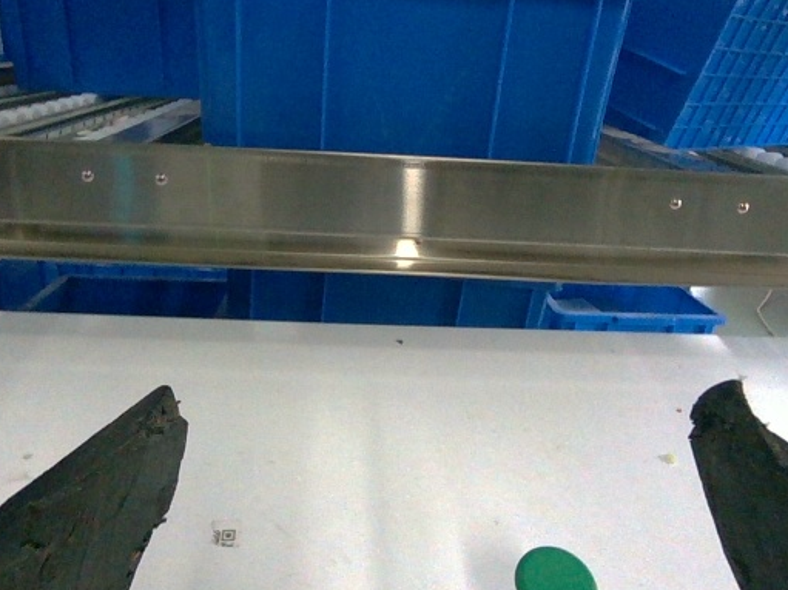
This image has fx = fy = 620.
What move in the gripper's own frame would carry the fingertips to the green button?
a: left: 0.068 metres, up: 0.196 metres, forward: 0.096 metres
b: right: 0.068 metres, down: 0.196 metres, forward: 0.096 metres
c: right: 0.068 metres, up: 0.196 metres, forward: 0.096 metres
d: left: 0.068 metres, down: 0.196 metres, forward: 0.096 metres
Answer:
b
